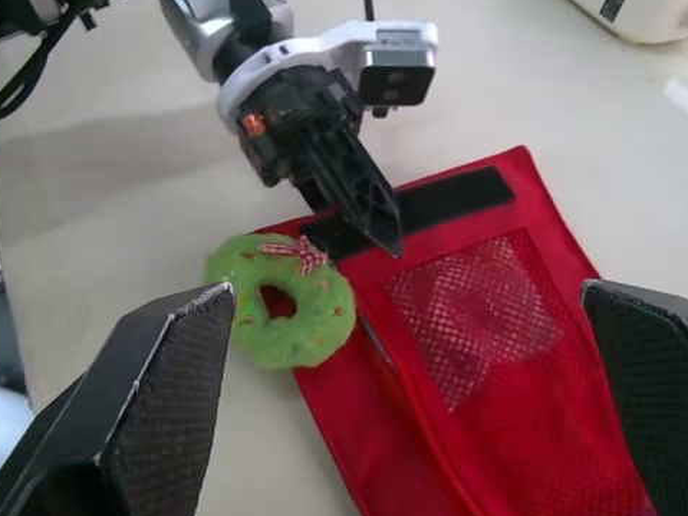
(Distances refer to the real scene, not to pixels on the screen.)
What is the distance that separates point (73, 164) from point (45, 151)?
0.82 inches

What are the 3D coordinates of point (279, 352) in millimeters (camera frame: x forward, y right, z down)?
(263, -31, 45)

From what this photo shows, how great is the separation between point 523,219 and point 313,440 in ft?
0.627

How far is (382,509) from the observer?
0.770 feet

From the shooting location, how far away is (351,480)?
241 millimetres

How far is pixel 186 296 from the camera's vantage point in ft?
0.289

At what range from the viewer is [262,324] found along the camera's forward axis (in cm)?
26.9

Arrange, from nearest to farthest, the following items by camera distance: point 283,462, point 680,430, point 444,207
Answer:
1. point 680,430
2. point 283,462
3. point 444,207

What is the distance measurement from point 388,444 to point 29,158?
27.0cm

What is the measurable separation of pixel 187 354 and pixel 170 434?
0.012 m

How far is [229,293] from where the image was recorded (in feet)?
0.332

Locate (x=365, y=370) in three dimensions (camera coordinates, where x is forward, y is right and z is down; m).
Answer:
(0.275, 0.010, 0.055)

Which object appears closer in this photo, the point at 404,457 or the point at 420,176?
the point at 404,457

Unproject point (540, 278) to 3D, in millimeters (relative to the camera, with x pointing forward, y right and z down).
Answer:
(319, 114, 11)

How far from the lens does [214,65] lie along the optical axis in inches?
12.05

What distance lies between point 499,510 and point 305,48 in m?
0.240

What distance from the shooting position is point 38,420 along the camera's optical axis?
6.1cm

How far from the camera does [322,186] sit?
10.91 inches

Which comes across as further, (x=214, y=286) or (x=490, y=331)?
(x=490, y=331)

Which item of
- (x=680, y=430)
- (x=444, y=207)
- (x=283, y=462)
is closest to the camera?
(x=680, y=430)

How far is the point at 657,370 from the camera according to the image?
77 millimetres

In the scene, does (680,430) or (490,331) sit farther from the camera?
(490,331)

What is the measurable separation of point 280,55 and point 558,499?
0.812 ft
